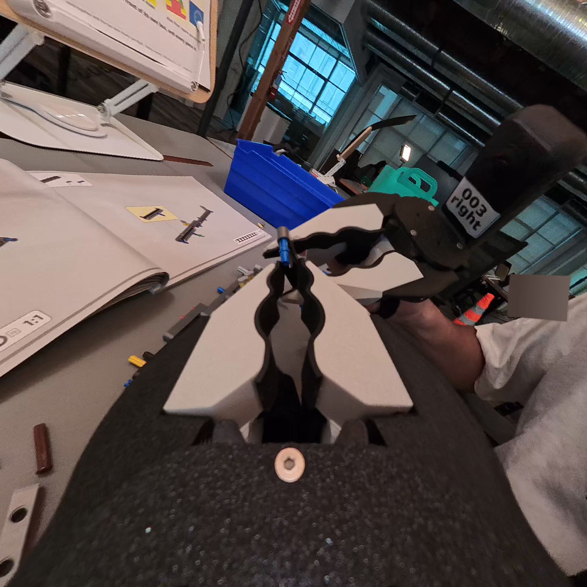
From where this photo was taken, how far away is the surface at (291, 345), in cm? No need to be exact. -> 29 cm
From where the camera sits, does the surface at (465, 561) lie nearer than the surface at (245, 44)? Write 1 for yes and 0 for no. -> 1
Depth of the surface at (452, 53) from the viewer, in cm? No need to be exact. -> 379 cm
Which is farther away in this picture, the surface at (506, 5) or the surface at (205, 114)? -> the surface at (506, 5)
Check whether the distance from the camera to the surface at (294, 191) exceeds 78 cm. Write 1 for yes and 0 for no. -> 0
